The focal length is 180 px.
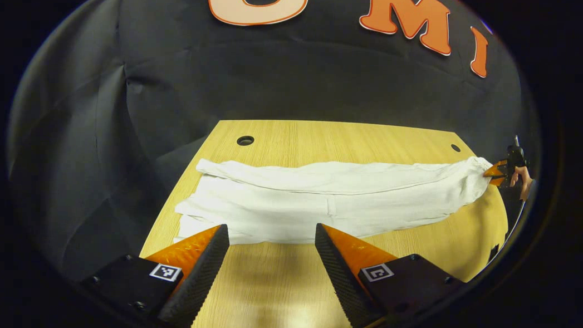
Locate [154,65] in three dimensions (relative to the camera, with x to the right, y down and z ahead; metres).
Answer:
(-0.402, -0.332, 0.333)

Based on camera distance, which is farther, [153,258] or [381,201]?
[381,201]

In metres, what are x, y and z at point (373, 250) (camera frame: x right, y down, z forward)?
(0.059, 0.068, 0.101)

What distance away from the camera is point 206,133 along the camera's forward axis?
0.59 meters

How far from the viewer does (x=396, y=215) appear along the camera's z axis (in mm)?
330

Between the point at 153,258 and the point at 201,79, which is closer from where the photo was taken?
the point at 153,258

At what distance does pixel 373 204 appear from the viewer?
0.36 m

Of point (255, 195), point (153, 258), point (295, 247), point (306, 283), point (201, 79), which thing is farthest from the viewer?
point (201, 79)

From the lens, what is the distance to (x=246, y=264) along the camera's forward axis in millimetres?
251

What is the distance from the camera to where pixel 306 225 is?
0.32m

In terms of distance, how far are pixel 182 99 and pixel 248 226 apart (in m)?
0.49

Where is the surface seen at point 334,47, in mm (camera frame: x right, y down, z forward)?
(129, -351, 376)

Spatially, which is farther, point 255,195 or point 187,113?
point 187,113

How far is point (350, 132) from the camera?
572 millimetres

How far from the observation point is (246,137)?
0.55 meters

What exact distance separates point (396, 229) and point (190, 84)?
0.71 meters

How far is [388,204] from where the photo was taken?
356 millimetres

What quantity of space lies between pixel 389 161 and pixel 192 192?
0.55 meters

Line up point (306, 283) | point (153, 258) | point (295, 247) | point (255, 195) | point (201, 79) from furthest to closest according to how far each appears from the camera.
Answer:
point (201, 79), point (255, 195), point (295, 247), point (306, 283), point (153, 258)

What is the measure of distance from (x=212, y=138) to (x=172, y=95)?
0.22m

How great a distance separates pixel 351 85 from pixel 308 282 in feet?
1.85

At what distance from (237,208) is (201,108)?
1.364 ft

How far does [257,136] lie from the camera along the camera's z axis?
0.56 m
